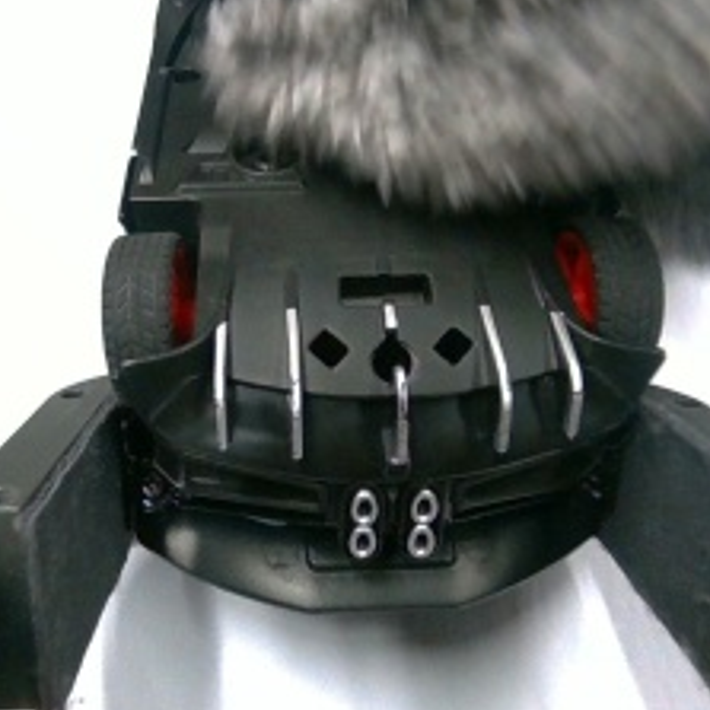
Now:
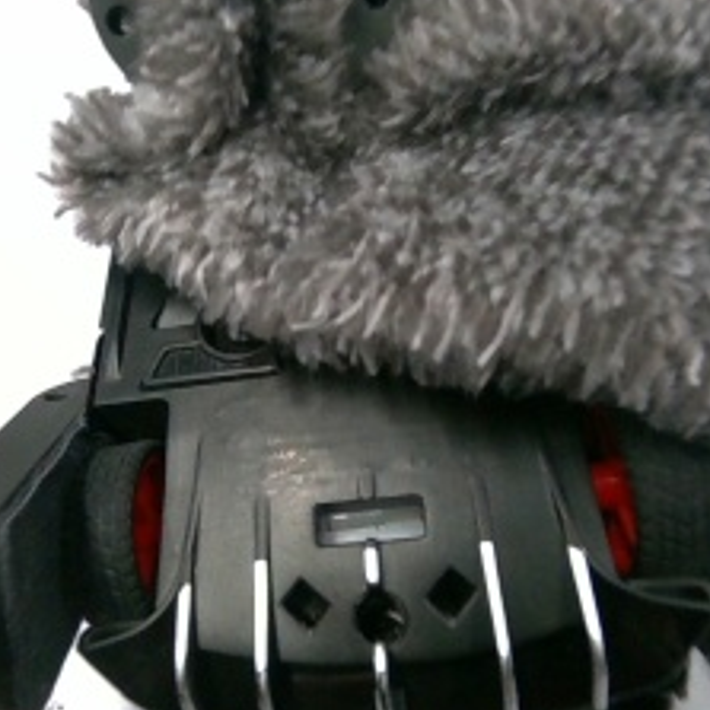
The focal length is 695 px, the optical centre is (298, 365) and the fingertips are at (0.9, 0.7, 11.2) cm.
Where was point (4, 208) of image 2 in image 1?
[4, 128]
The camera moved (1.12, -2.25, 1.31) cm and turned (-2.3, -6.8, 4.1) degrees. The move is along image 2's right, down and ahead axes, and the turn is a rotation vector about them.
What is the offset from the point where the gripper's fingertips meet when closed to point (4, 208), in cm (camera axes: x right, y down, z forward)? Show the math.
In image 1: (4, 128)
Lens distortion: small
With the camera's turn undone = (4, 128) rotated by (2.3, 6.8, -4.1) degrees = (77, 126)
Shift in y = 126 - 208 = -82 px
Pixels from centre = 126 - 365 = -239 px
Depth = (focal length × move down - pixels from centre × move ahead) / shift = (695 × (-2.25) - (-239) × 1.31) / (-82) = (-1563.75 - (-313.09)) / (-82) = -1250.66 / (-82) = 15.3 cm
Right of the camera = (x - centre x) × depth / focal length = (4 - 298) × 15.3 / 695 = -6.5 cm
Down from the camera = (y - centre y) × depth / focal length = (208 - 365) × 15.3 / 695 = -3.5 cm
Offset = (right, down, depth) - fingertips = (-6.5, -3.5, 15.3) - (0.9, 0.7, 11.2) = (-7.4, -4.2, 4.1) cm
If I closed now, would that point be between the fingertips? no
